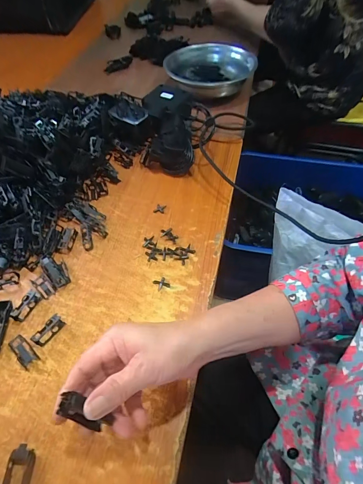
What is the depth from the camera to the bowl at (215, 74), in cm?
70.9
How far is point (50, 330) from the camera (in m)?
0.359
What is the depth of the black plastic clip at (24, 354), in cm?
35.8
